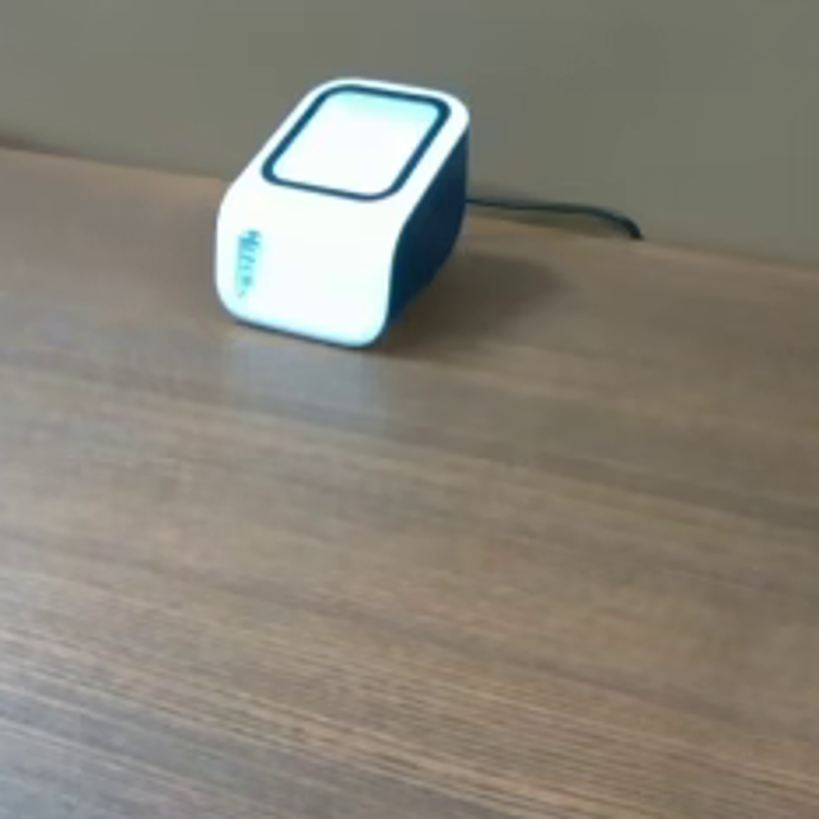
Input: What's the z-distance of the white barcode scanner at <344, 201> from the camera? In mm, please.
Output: Estimated at 504 mm.
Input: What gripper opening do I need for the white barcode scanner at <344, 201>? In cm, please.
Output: Looks like 10.8 cm.
